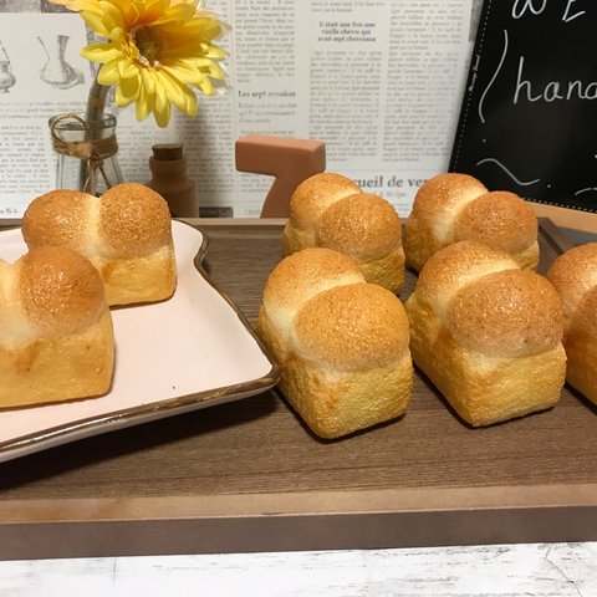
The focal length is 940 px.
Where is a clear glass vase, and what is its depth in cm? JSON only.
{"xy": [86, 153], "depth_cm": 48.2}
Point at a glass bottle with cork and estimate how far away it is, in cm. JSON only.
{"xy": [173, 179], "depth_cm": 53.4}
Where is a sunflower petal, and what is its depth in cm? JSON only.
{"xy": [178, 93], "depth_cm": 46.0}
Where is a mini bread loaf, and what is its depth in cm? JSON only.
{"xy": [336, 342], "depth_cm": 37.3}
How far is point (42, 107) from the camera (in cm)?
56.1
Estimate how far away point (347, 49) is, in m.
0.55
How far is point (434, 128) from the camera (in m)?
0.58
